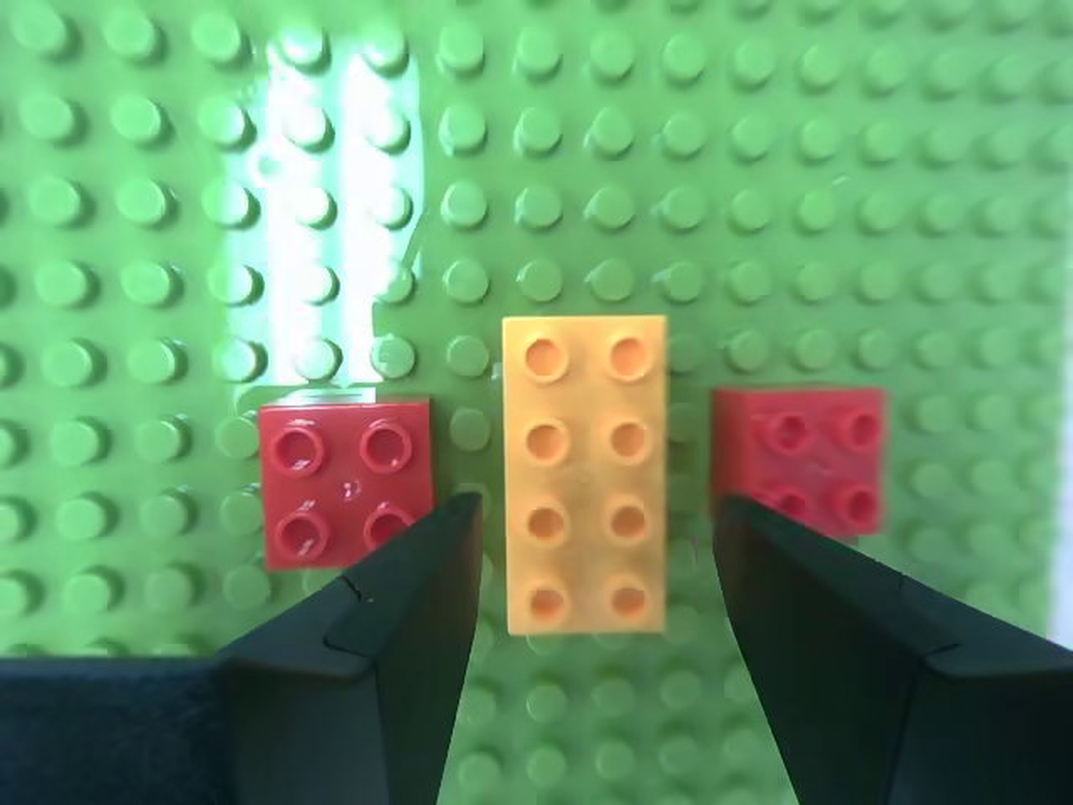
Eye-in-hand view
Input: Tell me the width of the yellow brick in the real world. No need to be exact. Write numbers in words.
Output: Three centimetres.
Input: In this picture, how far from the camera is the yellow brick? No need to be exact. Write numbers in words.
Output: Thirteen centimetres.
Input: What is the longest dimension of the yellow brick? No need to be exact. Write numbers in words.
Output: Six centimetres.
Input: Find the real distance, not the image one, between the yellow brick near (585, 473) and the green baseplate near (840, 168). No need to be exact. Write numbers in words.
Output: Nine centimetres.
